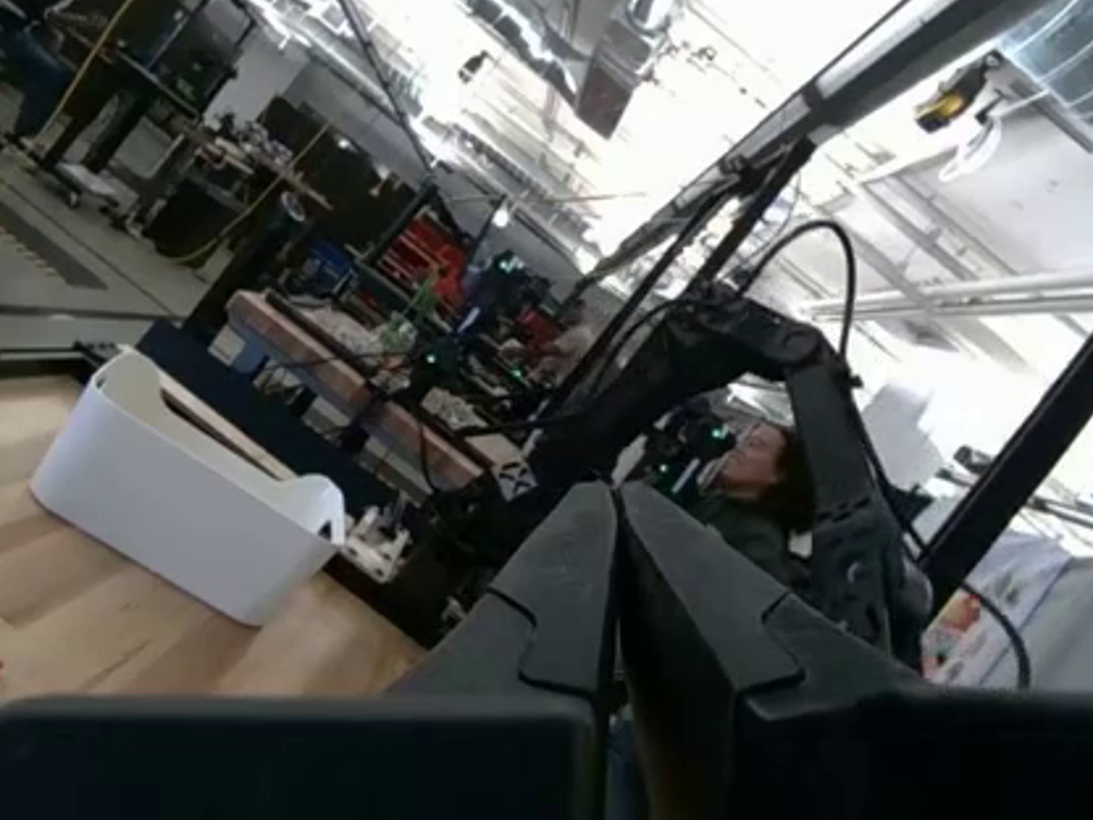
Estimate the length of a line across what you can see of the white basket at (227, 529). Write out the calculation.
Actual size ≈ 17.9 cm
Edge pixels: (71, 416), (309, 575)
Size in pixels = √((309 − 71)² + (575 − 416)²) = 286 px
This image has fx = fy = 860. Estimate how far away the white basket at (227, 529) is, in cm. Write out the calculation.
Depth = focal length × actual size ÷ size in pixels = 860 × 17.9 ÷ 286 = 53.8 cm
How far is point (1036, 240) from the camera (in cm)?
381.8
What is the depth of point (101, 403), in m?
0.52
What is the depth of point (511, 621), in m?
0.07
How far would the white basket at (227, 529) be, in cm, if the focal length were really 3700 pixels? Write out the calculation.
Depth = focal length × actual size ÷ size in pixels = 3700 × 17.9 ÷ 286 = 231.6 cm
